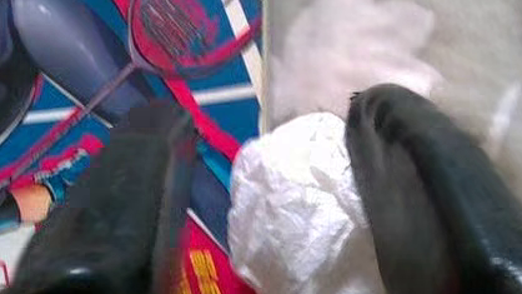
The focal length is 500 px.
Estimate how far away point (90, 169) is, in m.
0.067
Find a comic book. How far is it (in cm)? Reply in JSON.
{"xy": [1, 3], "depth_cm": 14.4}
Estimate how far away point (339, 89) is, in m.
0.113
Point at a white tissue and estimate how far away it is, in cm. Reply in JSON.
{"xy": [299, 230], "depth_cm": 9.6}
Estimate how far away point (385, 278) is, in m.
0.088
